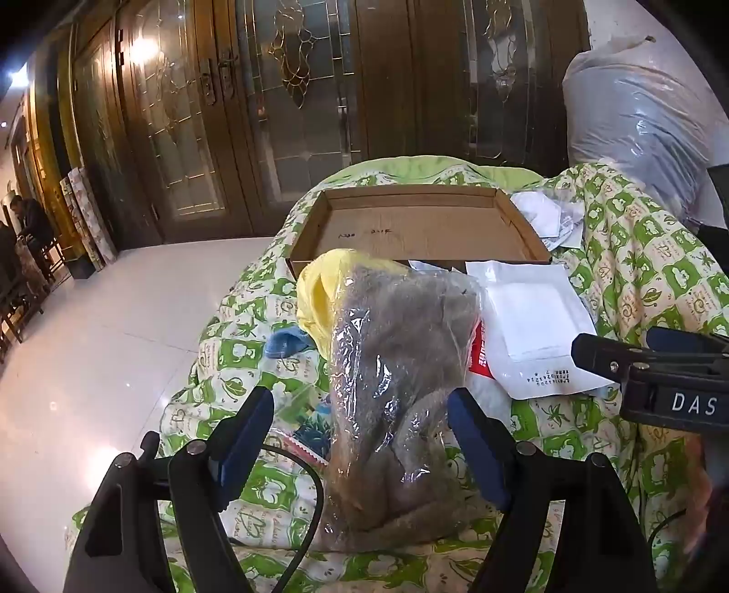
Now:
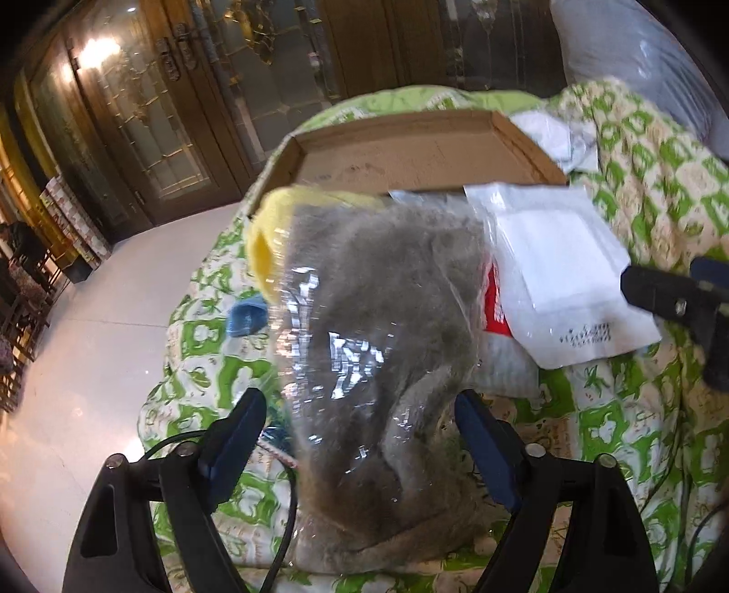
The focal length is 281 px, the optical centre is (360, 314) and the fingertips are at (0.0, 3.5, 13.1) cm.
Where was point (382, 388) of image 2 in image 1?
[399, 400]
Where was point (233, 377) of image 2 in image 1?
[268, 389]
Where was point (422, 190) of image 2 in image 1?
[433, 260]
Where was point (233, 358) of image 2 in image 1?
[269, 374]
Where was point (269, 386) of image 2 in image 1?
[299, 400]
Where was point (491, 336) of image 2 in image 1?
[476, 376]
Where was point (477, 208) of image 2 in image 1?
[473, 282]
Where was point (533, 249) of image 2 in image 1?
[514, 313]
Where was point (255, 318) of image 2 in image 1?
[290, 345]
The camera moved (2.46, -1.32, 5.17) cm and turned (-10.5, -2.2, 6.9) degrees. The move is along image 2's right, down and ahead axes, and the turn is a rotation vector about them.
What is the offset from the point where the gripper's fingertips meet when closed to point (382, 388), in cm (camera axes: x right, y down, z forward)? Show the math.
Match in image 1: (399, 400)
Lens distortion: small
Corrected for the turn = (399, 400) rotated by (10.5, 2.2, -6.9) degrees = (415, 341)
Shift in y = 341 - 388 = -47 px
Pixels from centre = 341 - 314 = 27 px
Depth = (focal length * move down - pixels from centre * move ahead) / shift = (281 * (-1.32) - 27 * 5.17) / (-47) = (-370.92 - 139.59) / (-47) = -510.51 / (-47) = 10.9 cm
Right of the camera = (x - centre x) * depth / focal length = (382 - 360) * 10.9 / 281 = 0.9 cm
Down from the camera = (y - centre y) * depth / focal length = (388 - 314) * 10.9 / 281 = 2.9 cm
Offset = (right, down, depth) - fingertips = (0.9, 2.9, 10.9) - (0.0, 3.5, 13.1) = (0.9, -0.6, -2.2) cm
Would closing now pinch that exact spot? maybe
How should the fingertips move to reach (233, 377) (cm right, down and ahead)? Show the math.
Match in image 1: (268, 389)
Lens distortion: too large to triangulate
Depth ≈ 16.8 cm
Right of the camera ≈ -8.3 cm
Down from the camera ≈ 4.2 cm
Offset = (right, down, depth) - fingertips = (-8.3, 4.2, 16.8) - (0.0, 3.5, 13.1) = (-8.3, 0.7, 3.7) cm
Would closing now pinch that exact spot? no
